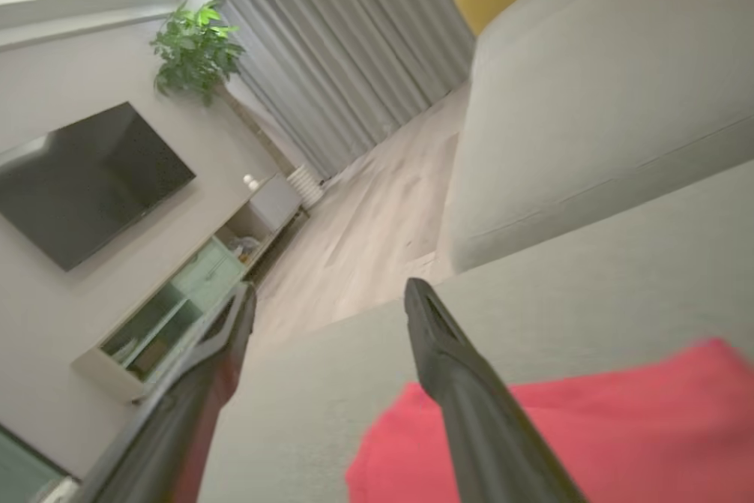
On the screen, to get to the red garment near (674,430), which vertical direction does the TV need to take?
Down
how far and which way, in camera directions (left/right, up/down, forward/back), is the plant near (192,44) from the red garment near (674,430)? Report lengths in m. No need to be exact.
1.15 metres to the left, 1.74 metres up, 2.67 metres forward
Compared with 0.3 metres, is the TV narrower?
No
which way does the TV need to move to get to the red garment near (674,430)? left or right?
Right
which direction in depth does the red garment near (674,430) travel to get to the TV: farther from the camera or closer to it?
Farther
